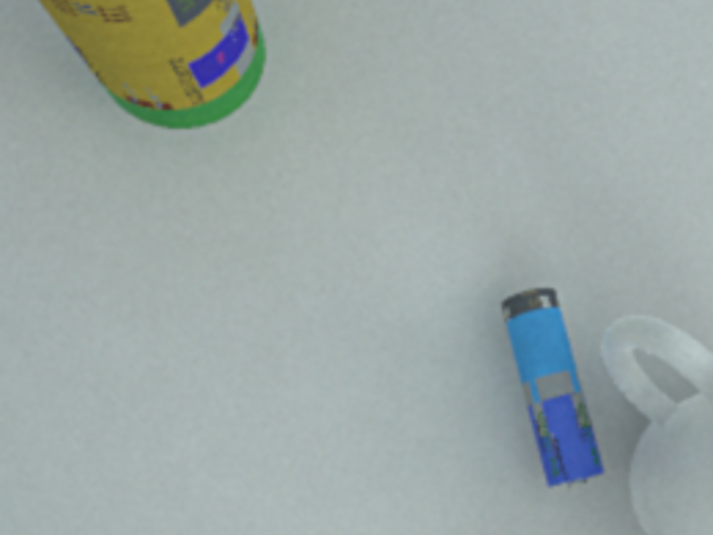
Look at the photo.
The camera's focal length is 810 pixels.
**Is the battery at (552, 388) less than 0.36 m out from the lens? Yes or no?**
yes

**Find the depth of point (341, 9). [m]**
0.349 m

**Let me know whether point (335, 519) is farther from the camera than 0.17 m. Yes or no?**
yes

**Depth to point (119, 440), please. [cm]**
30.3 cm

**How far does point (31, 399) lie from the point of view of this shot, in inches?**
12.2 in

